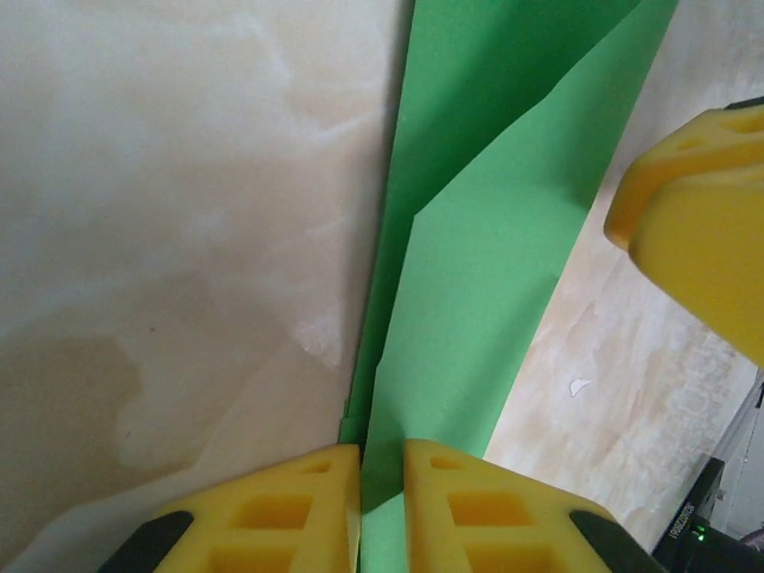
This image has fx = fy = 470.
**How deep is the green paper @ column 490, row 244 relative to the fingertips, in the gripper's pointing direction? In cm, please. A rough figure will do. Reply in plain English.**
The forward distance from the fingertips along the gripper's pointing direction to the green paper @ column 490, row 244 is 2cm.

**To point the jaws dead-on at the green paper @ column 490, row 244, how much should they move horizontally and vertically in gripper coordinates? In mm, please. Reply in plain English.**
To line the gripper up with the green paper @ column 490, row 244 in its own frame, it should move 23mm to the right and 38mm up.

